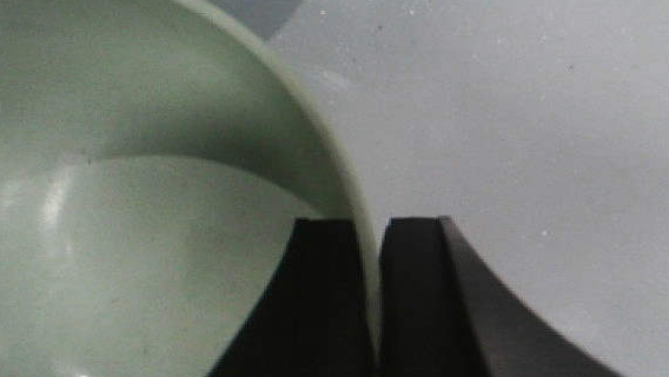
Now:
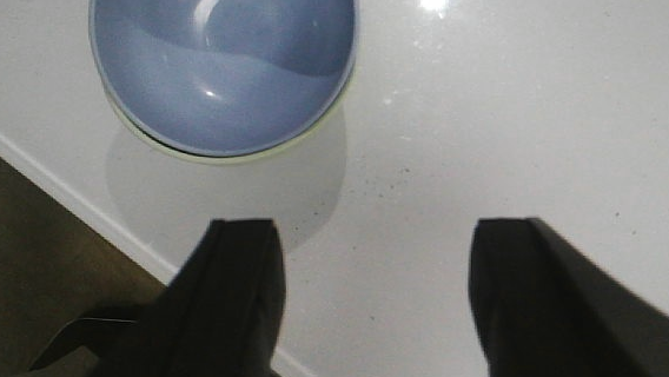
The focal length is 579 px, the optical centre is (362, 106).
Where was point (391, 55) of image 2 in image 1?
[458, 116]
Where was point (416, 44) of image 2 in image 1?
[508, 80]
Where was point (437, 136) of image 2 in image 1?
[585, 292]
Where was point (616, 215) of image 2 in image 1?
out of view
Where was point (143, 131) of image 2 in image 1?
out of view
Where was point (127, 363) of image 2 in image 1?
on the gripper
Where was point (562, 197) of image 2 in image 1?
out of view
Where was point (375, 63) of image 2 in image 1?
[425, 138]
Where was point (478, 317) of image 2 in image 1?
on the gripper
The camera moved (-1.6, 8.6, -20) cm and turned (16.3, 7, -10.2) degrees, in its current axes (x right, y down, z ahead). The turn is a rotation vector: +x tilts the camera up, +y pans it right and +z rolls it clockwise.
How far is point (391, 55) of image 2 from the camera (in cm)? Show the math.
Same point in image 1: (458, 116)
Lens distortion: small
With the camera's turn undone = (458, 116) rotated by (-16.3, -7, 10.2) degrees = (371, 296)
Disparity in y = 296 - 55 = 241 px
Pixels from centre = 296 - 106 = 190 px
Depth = (focal length · move down - pixels from centre · move ahead) / disparity = (579 · 8.6 - 190 · (-20)) / 241 = (4979.4 - (-3800)) / 241 = 8779.4 / 241 = 36.4 cm
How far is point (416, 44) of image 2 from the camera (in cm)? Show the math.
Same point in image 1: (508, 80)
Lens distortion: small
With the camera's turn undone = (508, 80) rotated by (-16.3, -7, 10.2) degrees = (426, 266)
Disparity in y = 266 - 44 = 222 px
Pixels from centre = 266 - 106 = 160 px
Depth = (focal length · move down - pixels from centre · move ahead) / disparity = (579 · 8.6 - 160 · (-20)) / 222 = (4979.4 - (-3200)) / 222 = 8179.4 / 222 = 36.8 cm
